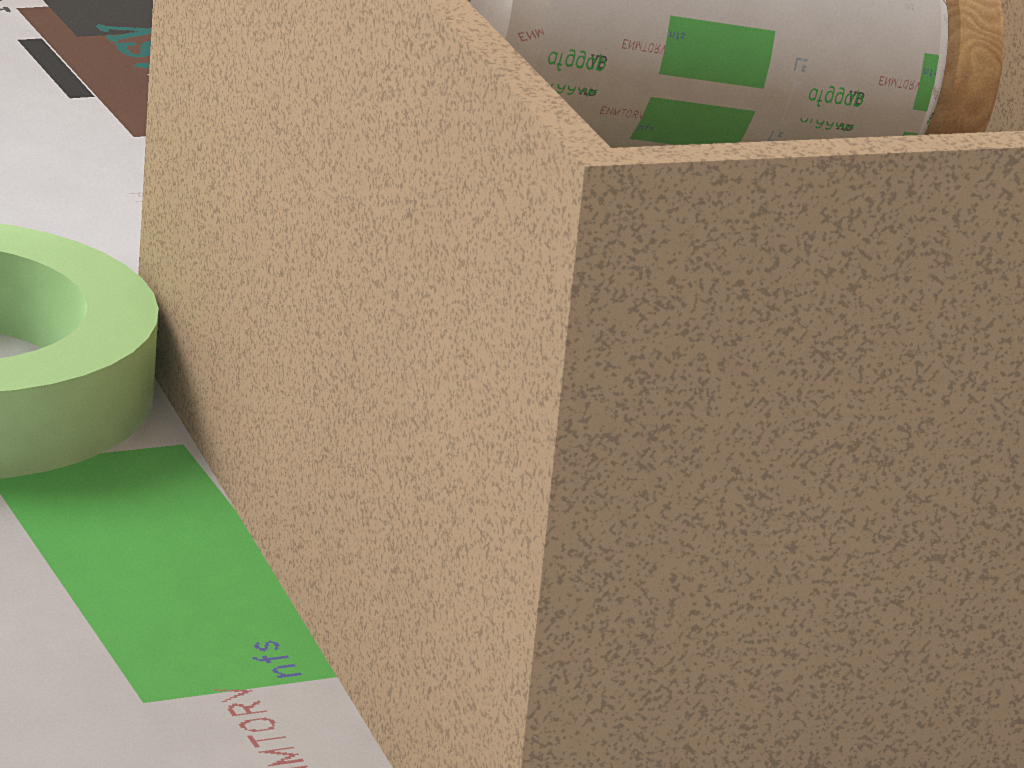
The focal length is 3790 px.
* **the point at [475, 409] distance to camera:** 30.0 inches
* **direct distance the point at [359, 728]–the point at [674, 53]:** 6.5 inches
* **Distance (the point at [567, 295], the point at [949, 561]):** 4.3 inches
* **line length the point at [855, 729] to the point at [475, 409]:** 4.0 inches
